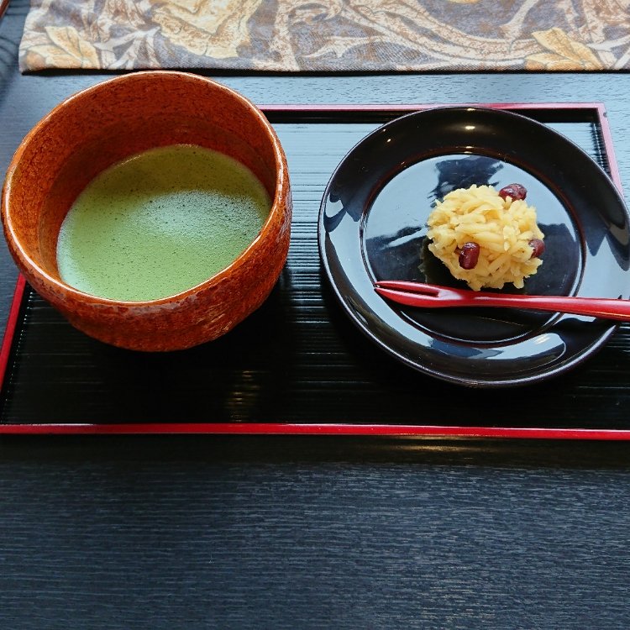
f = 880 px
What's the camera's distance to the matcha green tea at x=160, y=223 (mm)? about 365 mm
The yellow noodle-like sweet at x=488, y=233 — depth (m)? about 0.355 m
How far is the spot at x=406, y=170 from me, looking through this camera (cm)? about 39.3 cm
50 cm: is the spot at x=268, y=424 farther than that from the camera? no
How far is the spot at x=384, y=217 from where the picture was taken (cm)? about 38.2 cm
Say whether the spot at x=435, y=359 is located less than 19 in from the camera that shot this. yes
